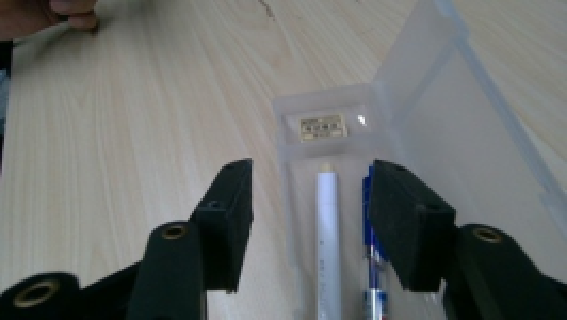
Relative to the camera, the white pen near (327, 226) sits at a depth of 6.5 inches.
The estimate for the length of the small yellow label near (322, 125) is 1.2 inches.
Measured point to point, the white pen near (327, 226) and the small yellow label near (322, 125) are 3.2 inches apart.
